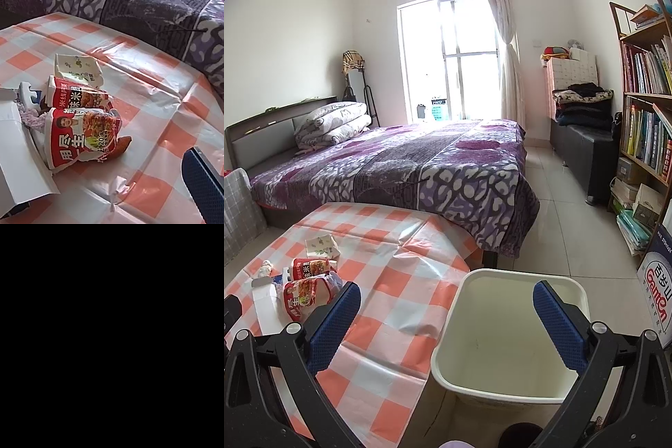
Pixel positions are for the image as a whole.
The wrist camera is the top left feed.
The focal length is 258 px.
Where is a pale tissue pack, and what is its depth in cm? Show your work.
Position in the image: (79, 70)
Edge pixels: (54, 60), (102, 75)
Apparent size = √((102 − 54)² + (75 − 60)²) = 50 px
Actual size ≈ 8.8 cm
Depth = focal length × actual size / apparent size = 258 × 8.8 / 50 = 45.4 cm
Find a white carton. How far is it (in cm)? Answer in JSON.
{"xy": [10, 154], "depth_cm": 26.6}
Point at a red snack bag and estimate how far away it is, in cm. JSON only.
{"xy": [83, 142], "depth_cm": 28.0}
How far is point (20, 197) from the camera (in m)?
0.23
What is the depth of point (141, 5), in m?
0.66
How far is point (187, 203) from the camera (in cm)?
28.4
